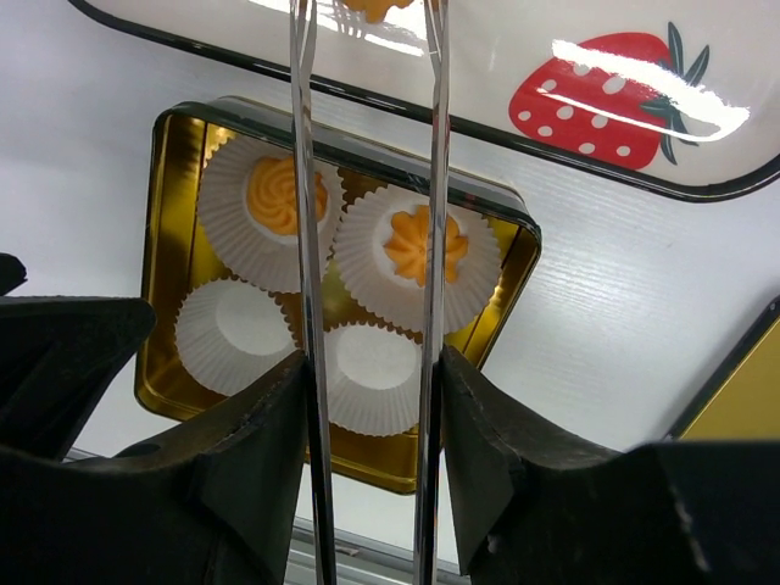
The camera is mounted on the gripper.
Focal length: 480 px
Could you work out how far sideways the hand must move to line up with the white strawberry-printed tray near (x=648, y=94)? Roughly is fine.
Just about 5in to the right.

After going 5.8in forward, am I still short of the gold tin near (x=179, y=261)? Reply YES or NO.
NO

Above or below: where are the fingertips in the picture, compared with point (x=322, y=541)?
In the picture, the fingertips are above point (x=322, y=541).

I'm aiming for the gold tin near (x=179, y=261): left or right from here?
My answer: left.

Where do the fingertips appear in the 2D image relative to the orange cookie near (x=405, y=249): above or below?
In the 2D image, the fingertips are below the orange cookie near (x=405, y=249).

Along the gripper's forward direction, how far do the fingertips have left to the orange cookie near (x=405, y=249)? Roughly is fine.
Approx. 4in.

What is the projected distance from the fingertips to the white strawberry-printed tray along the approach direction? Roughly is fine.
5in in the pointing direction.

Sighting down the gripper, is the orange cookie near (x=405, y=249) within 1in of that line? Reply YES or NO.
NO

